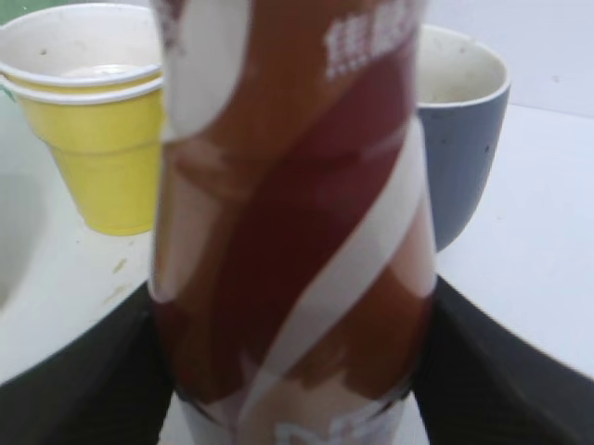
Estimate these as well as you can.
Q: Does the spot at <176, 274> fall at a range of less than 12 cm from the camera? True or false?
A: True
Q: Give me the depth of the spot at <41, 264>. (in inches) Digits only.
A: 7.7
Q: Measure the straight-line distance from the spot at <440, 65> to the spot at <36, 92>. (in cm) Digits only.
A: 16.5
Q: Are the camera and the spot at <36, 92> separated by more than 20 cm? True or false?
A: False
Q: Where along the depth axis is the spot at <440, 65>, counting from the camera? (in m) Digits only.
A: 0.211
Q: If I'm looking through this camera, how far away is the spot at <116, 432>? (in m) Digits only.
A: 0.077
